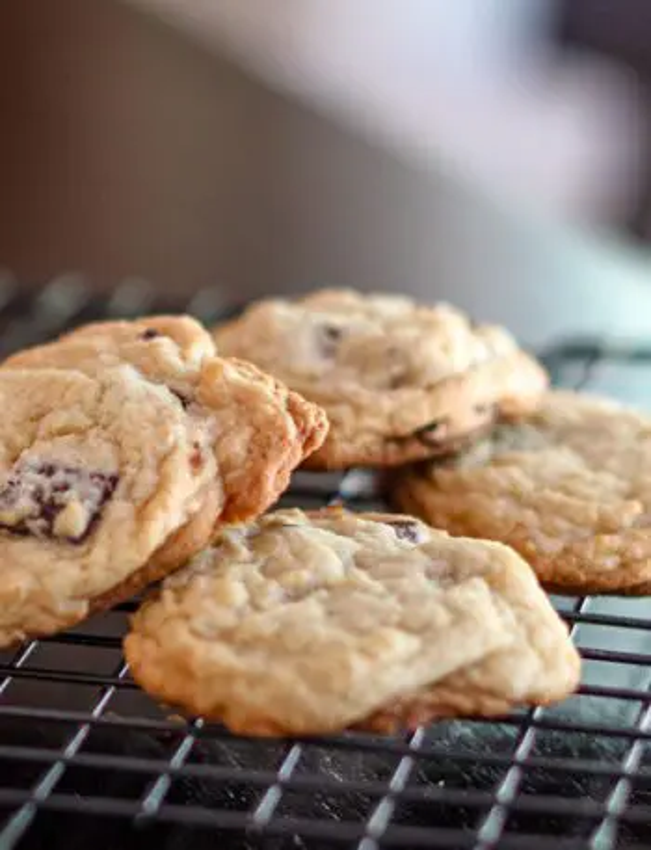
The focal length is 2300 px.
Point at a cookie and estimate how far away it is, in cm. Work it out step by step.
Location: (348, 627)
Edge pixels: (132, 627), (564, 627)
Size in pixels = 564 - 132 = 432 px
Actual size: about 7.3 cm
Depth = focal length * actual size / size in pixels = 2300 * 7.3 / 432 = 38.9 cm
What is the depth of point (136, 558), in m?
0.396
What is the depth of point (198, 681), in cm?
38.3
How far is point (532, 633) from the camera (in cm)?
39.4
